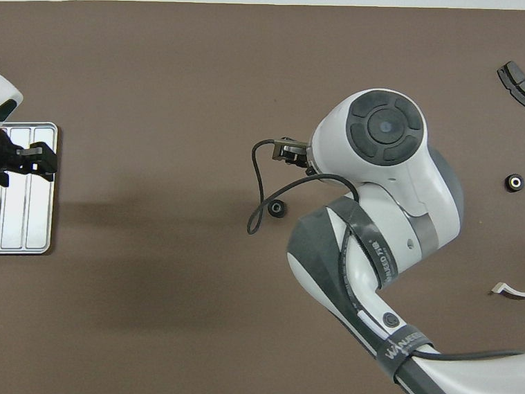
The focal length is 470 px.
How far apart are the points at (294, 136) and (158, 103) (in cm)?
26.6
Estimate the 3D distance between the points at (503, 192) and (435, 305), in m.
0.25
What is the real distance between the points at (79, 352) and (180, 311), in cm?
18.5
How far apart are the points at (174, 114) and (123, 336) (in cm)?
41.5
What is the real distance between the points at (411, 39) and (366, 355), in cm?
60.4
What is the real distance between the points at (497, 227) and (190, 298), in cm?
57.9
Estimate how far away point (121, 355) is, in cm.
83.7
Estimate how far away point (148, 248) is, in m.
0.86
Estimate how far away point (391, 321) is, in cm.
40.9
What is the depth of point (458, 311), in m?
0.85
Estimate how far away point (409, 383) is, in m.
0.39
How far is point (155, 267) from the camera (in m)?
0.86
